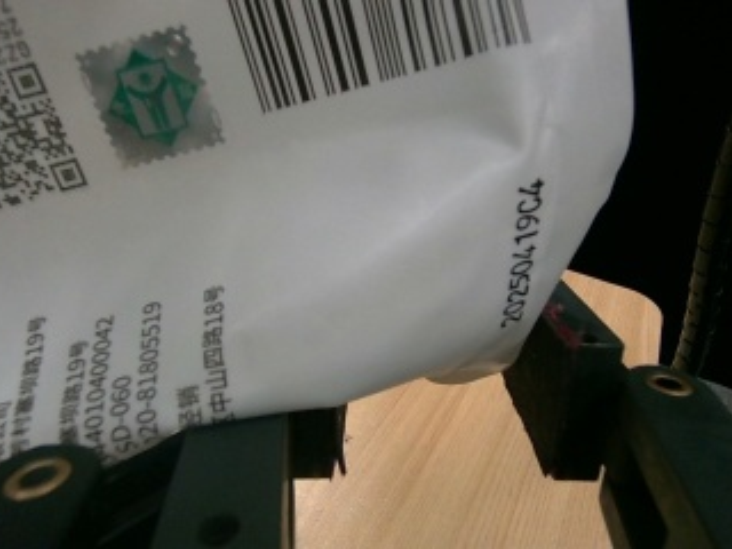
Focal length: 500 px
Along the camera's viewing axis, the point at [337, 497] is 20.6 cm out.
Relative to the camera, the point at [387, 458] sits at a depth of 22.4 cm.
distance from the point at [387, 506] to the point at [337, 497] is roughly 2.1 cm
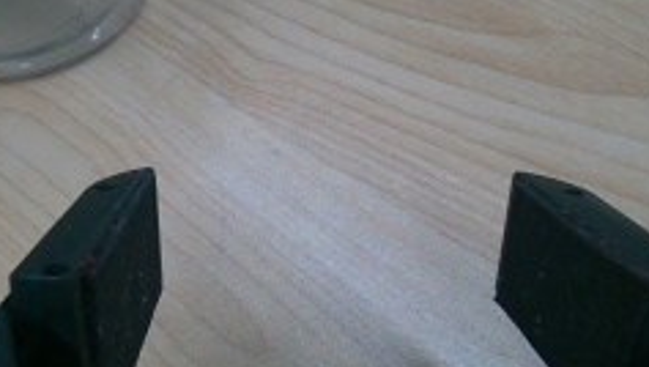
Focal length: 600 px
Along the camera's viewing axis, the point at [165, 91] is 16.6 cm out.
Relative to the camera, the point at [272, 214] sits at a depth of 14.3 cm.
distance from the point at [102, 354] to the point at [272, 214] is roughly 7.5 cm
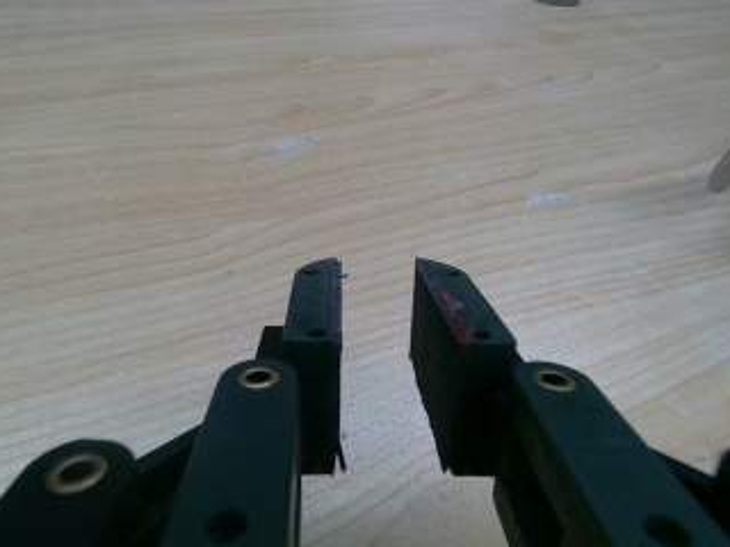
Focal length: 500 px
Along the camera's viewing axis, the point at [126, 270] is 17.6 cm out.
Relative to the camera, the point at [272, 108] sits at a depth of 27.2 cm.
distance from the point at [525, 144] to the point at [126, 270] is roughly 20.7 cm
